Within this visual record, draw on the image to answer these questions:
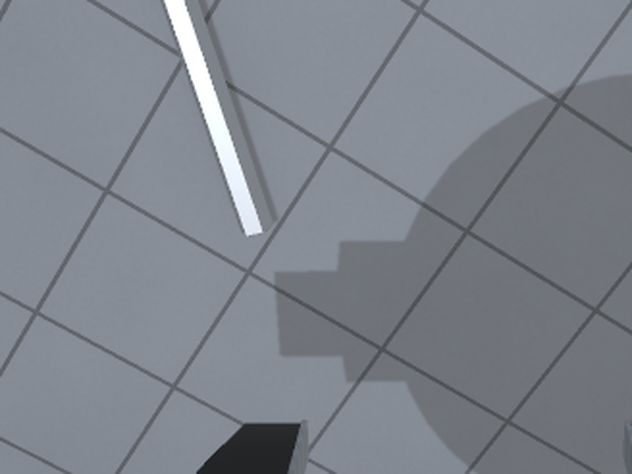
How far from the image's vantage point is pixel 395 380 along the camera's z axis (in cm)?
18.5

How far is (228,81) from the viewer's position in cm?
16.7

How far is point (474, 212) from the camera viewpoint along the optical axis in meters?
0.171

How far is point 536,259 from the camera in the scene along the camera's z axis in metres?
0.172

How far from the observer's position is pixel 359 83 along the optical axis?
164mm

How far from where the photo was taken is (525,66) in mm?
160
